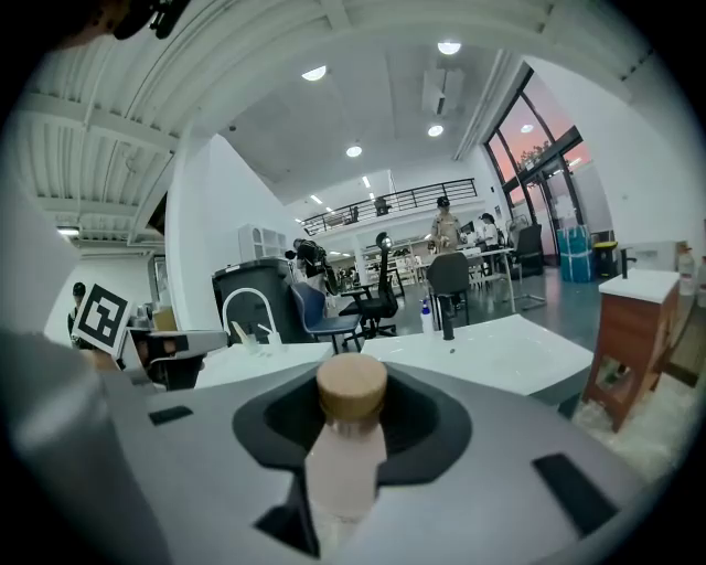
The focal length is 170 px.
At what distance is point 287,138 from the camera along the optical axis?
3.842 m

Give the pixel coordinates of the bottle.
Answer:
(350,443)

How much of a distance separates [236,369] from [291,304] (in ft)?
2.113

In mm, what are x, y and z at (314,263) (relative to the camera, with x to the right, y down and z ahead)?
(-572, -243, 2441)

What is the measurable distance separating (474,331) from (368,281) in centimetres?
539.9

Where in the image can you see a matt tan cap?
[353, 386]

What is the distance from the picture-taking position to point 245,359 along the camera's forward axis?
27.18 inches

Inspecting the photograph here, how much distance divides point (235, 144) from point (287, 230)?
11.234 ft

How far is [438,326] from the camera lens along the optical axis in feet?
5.481

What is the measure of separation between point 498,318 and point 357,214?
18.110ft

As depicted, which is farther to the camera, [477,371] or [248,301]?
[248,301]

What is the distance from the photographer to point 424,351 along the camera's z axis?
20.74 inches

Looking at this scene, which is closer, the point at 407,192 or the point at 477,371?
the point at 477,371

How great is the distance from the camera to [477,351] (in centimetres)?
43.0

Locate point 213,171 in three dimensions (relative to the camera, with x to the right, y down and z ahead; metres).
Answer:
(-2.016, -1.558, 1.713)

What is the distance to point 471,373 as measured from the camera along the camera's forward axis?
13.83 inches

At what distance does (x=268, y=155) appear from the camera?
421.5 cm

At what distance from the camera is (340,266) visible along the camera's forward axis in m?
6.789

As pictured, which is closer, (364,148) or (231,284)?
(231,284)
